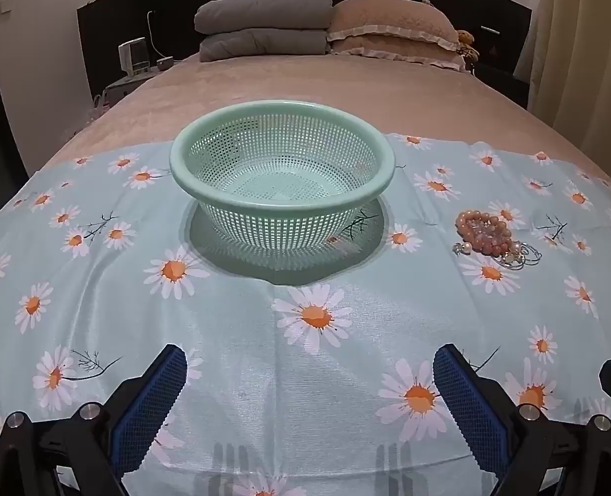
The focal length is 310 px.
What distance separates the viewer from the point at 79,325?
21.4 centimetres

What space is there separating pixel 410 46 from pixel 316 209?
4.777 feet

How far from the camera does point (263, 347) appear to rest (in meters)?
0.211

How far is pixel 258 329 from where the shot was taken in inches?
8.64

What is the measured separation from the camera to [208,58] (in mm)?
1186

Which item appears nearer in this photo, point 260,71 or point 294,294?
point 294,294

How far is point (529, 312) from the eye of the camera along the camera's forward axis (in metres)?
0.225

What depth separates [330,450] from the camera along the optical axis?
0.167 metres

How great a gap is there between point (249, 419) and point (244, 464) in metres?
0.033

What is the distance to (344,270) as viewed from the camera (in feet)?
0.861

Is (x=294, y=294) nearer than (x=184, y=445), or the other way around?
(x=184, y=445)

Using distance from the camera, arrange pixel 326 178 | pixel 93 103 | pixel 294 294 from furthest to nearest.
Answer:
1. pixel 93 103
2. pixel 326 178
3. pixel 294 294

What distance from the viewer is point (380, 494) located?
14.8cm

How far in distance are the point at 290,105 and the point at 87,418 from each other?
367 mm

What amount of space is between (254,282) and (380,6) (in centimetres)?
155.6

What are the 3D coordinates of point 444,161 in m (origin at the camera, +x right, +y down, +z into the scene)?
(0.215, -0.136, 0.428)

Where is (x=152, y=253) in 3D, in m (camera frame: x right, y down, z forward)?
(-0.149, 0.005, 0.272)

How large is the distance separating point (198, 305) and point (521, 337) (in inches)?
10.77

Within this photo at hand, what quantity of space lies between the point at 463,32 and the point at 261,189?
1.895 metres

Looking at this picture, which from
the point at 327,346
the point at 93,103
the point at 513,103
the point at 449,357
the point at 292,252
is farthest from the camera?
the point at 93,103

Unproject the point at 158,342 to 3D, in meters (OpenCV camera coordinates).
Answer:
(-0.114, 0.072, 0.210)

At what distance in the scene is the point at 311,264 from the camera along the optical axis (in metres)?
0.266

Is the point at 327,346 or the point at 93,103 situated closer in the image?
the point at 327,346
